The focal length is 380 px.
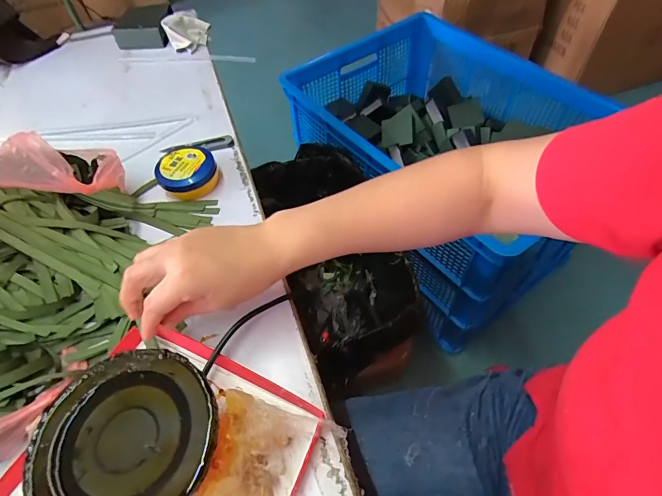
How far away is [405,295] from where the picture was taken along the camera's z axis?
1062 millimetres

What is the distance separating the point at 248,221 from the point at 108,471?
28.1 centimetres

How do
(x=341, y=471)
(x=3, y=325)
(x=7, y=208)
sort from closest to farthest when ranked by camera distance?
(x=341, y=471) < (x=3, y=325) < (x=7, y=208)

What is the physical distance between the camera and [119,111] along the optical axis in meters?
0.607

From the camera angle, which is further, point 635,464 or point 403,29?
point 403,29

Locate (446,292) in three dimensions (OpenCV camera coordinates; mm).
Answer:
(300, 115, 984)

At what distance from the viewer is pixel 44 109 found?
62.8cm

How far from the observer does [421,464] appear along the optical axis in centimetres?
41.0

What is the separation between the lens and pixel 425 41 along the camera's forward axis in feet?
3.858

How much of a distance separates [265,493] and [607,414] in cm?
22.8

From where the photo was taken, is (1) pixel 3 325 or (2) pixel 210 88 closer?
(1) pixel 3 325

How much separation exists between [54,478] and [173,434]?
0.071 metres

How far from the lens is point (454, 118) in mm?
1174

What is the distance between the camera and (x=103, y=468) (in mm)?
243

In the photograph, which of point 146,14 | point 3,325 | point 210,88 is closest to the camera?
point 3,325

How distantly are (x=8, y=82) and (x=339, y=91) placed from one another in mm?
818

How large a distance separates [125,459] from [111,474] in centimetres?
1.1

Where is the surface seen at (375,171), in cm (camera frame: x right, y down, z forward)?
(10.1, -17.4, 86.3)

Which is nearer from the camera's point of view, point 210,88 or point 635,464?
point 635,464

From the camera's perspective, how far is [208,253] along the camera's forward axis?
0.304 m

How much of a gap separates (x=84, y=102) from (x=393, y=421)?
673 millimetres

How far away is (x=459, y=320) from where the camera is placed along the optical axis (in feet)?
3.168

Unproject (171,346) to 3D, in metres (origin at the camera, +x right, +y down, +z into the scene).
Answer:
(-0.154, 0.095, 0.366)
